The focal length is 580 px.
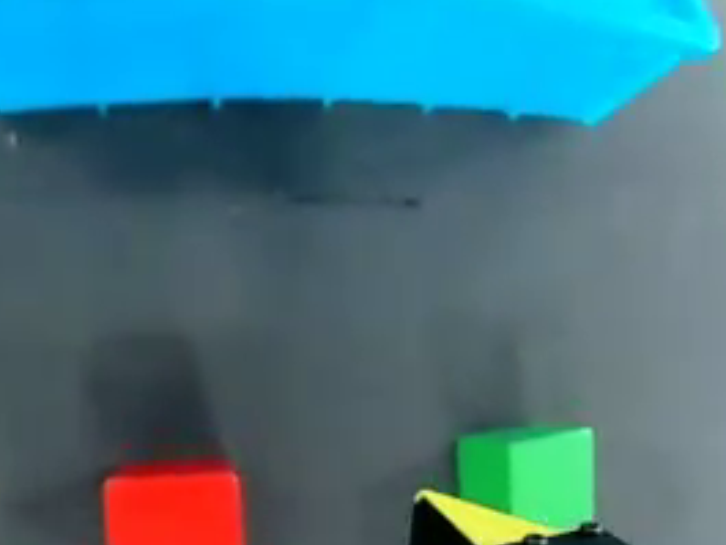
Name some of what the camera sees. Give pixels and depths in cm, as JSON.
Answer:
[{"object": "green cube", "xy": [530, 475], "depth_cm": 14.3}, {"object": "red cube", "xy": [176, 529], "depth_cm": 11.2}]

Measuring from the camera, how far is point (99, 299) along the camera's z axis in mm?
143

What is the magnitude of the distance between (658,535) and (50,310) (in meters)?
0.23

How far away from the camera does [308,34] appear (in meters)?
0.14

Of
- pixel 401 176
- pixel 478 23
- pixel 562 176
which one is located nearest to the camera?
pixel 478 23

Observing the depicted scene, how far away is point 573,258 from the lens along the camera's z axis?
198 millimetres

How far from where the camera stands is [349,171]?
175 mm

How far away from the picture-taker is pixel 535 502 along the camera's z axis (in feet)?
0.47

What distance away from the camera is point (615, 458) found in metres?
0.19

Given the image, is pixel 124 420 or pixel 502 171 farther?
pixel 502 171

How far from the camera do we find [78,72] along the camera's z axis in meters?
0.13

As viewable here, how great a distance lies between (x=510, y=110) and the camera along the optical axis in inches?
7.82

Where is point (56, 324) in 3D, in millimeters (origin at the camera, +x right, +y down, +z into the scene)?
(-81, 14, 138)

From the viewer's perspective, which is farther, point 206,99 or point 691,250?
point 691,250

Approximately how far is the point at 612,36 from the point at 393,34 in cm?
6.5

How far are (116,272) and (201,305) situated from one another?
25mm

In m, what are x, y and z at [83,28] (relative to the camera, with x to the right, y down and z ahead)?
(-0.061, -0.058, 0.114)

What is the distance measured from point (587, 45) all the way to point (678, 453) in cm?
15.4
